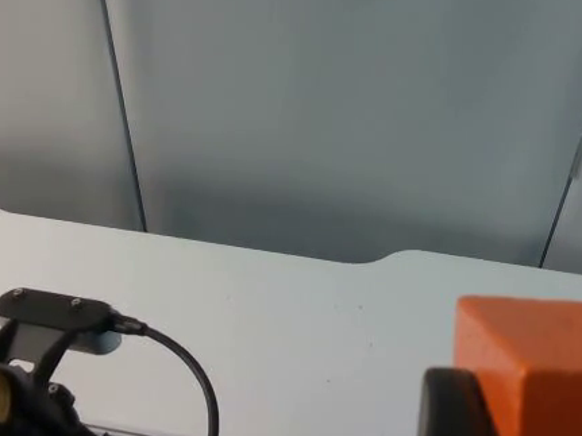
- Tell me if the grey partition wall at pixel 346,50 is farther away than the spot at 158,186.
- No.
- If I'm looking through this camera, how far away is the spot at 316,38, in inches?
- 25.6 in, roughly.
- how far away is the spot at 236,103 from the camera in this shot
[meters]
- Close to 0.717 m.
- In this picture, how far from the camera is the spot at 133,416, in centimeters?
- Its depth is about 63.5 cm.
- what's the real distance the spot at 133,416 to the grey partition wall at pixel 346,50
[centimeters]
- I get 32.8 cm.
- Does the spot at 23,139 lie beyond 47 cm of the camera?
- Yes.
